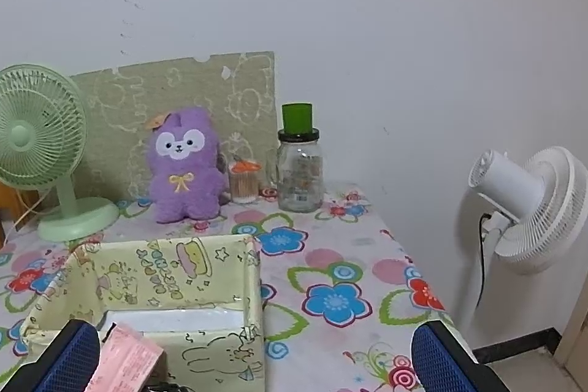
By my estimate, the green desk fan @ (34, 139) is 0.513 m from the camera.
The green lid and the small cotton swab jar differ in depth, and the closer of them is the green lid.
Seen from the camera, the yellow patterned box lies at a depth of 0.400 m.
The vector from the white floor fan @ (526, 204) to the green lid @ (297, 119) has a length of 0.493 m.
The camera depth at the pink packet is 0.229 m.
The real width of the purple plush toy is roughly 0.126 m.
